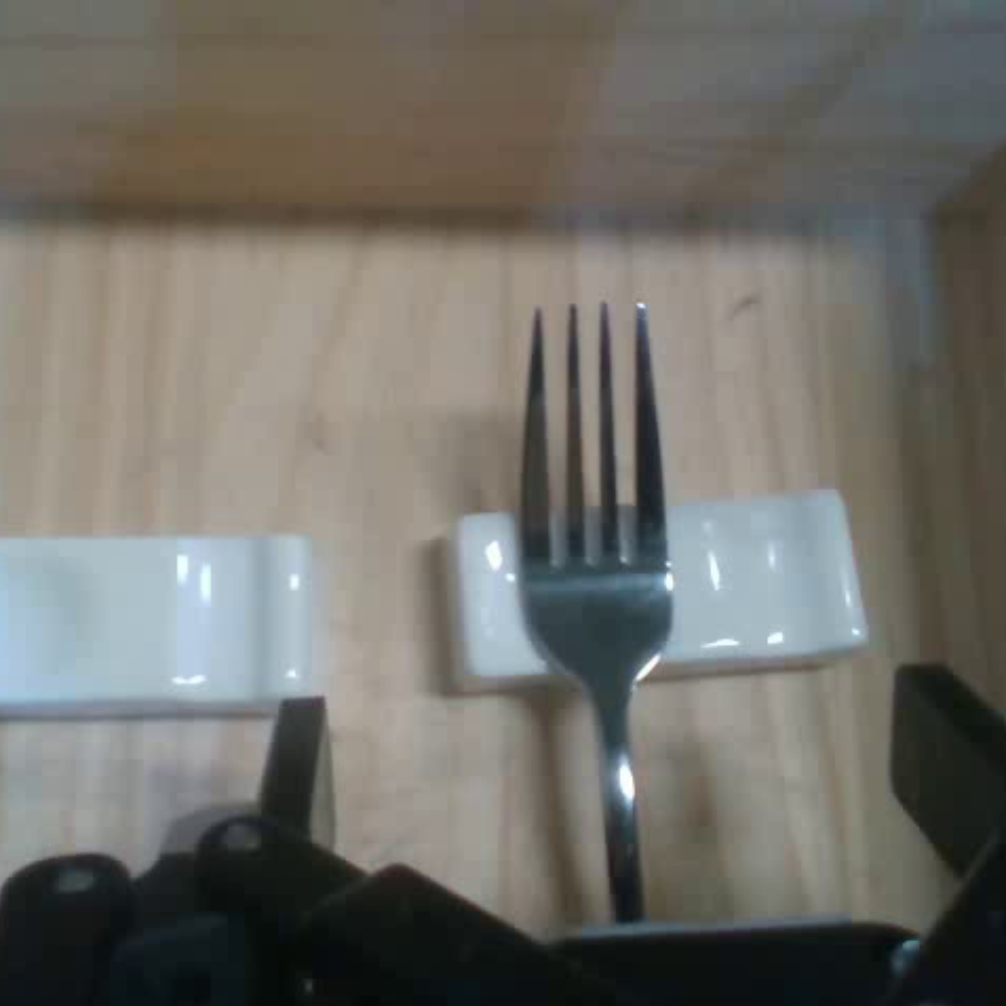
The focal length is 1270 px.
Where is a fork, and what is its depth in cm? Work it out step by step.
Location: (597, 610)
Edge pixels: (526, 616), (672, 611)
Apparent size = √((672 - 526)² + (616 - 611)²) = 146 px
Real size ≈ 2.6 cm
Distance = focal length · real size / apparent size = 1270 · 2.6 / 146 = 22.6 cm
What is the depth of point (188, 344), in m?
0.261
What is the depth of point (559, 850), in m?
0.238
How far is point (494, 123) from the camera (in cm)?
24.0
